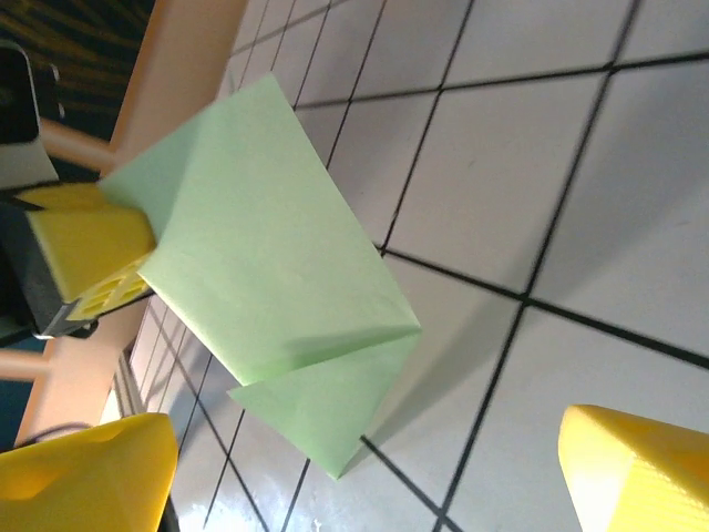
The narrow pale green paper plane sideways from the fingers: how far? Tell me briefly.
My estimate is 1.3 inches left.
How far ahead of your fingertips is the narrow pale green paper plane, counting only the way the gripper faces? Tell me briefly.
The narrow pale green paper plane: 2.8 inches.
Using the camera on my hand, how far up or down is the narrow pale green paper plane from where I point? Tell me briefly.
The narrow pale green paper plane is 0.3 inches up.
